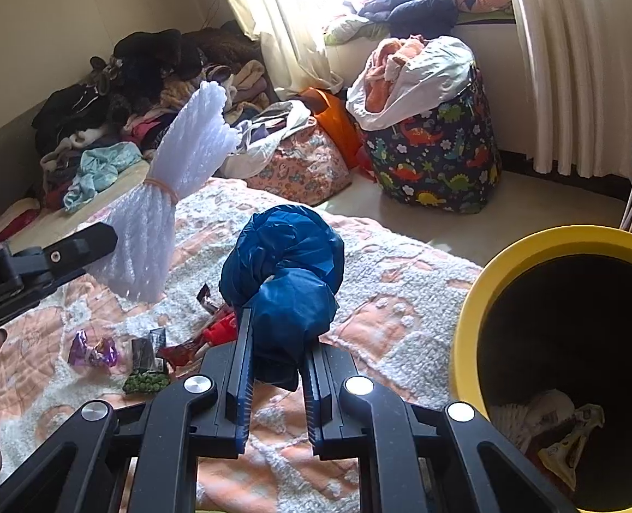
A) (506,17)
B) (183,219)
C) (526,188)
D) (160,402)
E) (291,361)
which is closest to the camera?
(160,402)

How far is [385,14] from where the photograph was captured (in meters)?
1.195

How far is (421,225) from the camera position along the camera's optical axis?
1.181 metres

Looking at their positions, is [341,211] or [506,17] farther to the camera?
[341,211]

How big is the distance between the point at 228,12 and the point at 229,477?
227.1 centimetres

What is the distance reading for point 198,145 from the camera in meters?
0.194

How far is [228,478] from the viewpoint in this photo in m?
0.189

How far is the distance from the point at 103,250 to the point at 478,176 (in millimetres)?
1177

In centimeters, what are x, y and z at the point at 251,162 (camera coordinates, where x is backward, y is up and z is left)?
(-130.3, 38.3, 25.8)

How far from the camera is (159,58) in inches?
53.79

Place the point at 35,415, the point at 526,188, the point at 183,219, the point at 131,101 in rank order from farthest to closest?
the point at 131,101 > the point at 526,188 > the point at 183,219 > the point at 35,415

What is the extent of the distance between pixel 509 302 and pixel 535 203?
107.9 cm

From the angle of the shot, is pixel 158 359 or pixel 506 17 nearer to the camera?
pixel 158 359

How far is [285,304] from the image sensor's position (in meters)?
0.103

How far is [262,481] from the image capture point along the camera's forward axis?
189mm

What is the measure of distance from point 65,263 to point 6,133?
2336 millimetres

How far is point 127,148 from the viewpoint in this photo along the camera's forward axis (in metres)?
1.337

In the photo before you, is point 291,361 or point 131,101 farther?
point 131,101

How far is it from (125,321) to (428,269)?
34.3 cm

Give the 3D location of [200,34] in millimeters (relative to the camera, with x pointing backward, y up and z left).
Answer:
(-1571, 1311, 653)

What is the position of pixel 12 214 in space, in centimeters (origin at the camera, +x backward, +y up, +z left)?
(-133.6, 21.9, 174.5)

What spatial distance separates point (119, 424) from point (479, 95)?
1.239 metres

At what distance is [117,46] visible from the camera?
1.352 meters
